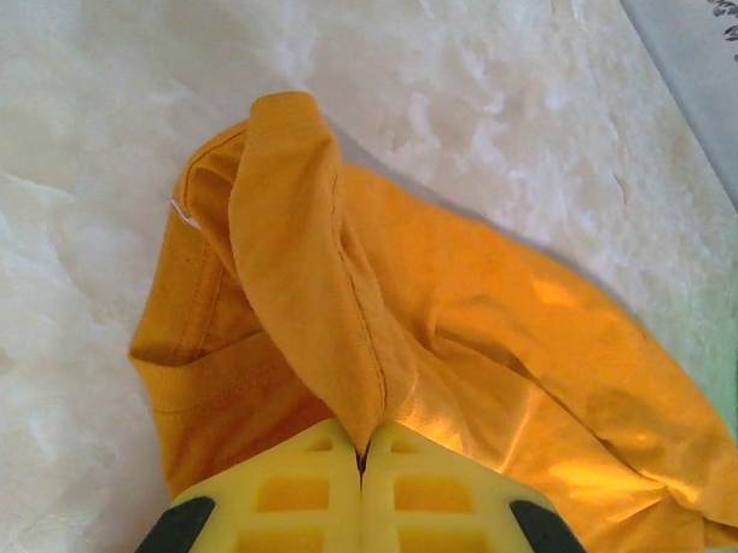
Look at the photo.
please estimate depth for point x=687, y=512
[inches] 12.5
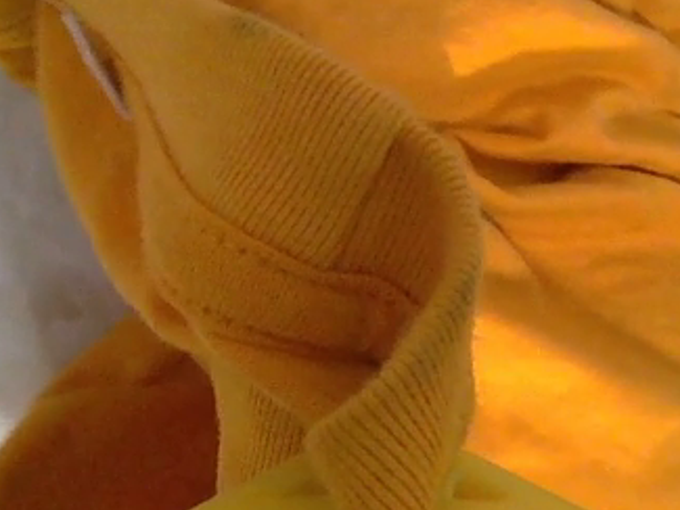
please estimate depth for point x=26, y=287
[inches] 8.4
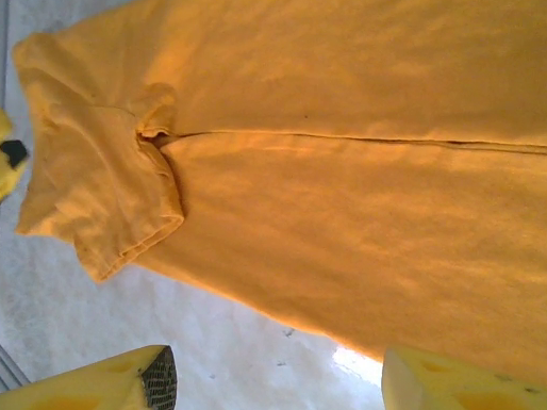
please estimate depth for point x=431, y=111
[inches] 7.6
